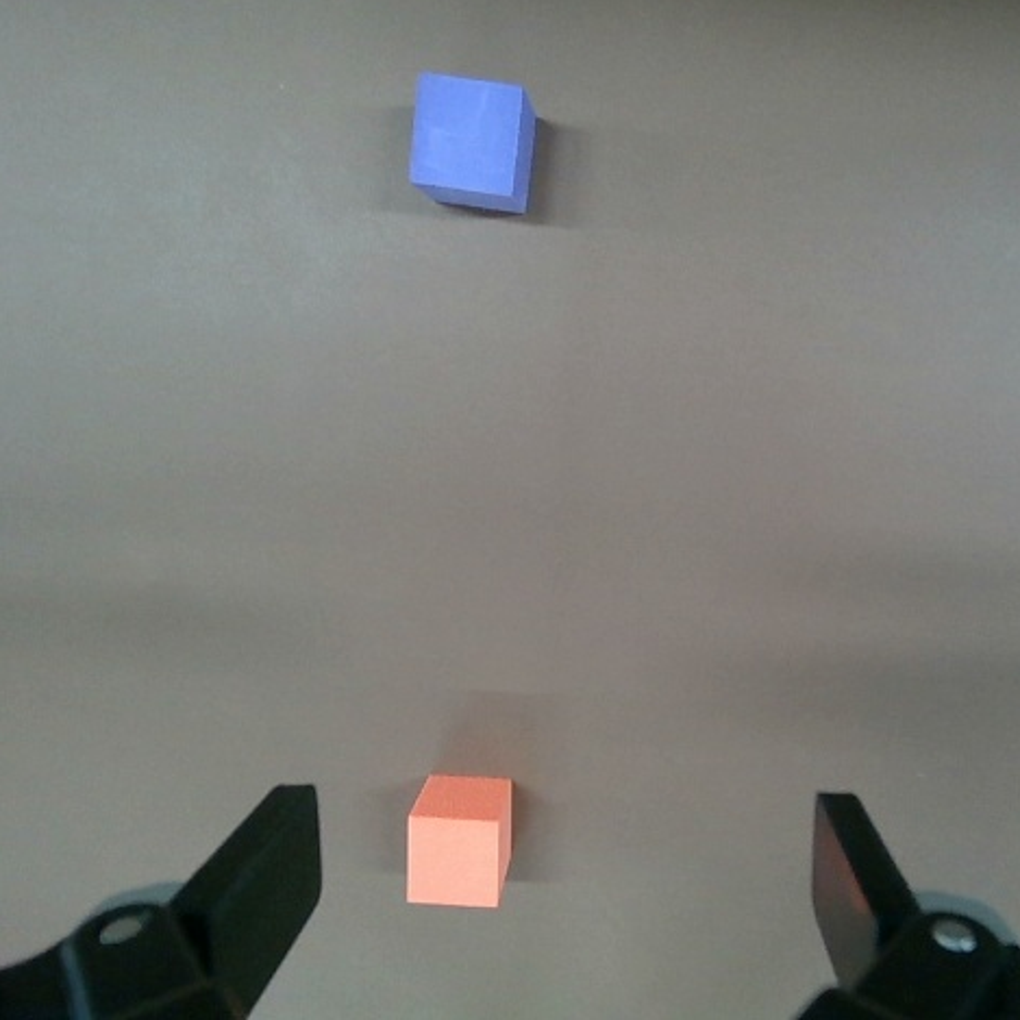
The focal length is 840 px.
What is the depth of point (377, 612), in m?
0.582
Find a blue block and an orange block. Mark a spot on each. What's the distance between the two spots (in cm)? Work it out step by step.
Blue block: pixel (473, 127), depth ≈ 47.0 cm
Orange block: pixel (462, 814), depth ≈ 55.9 cm
Difference in the image plane ≈ 41.9 cm
Depth difference = 55.9 - 47.0 = 8.9 cm
Distance = √(difference in the image plane² + depth difference²) = √(41.9² + 8.9²) = 42.8 cm
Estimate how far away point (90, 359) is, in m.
0.551
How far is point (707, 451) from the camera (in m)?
0.563
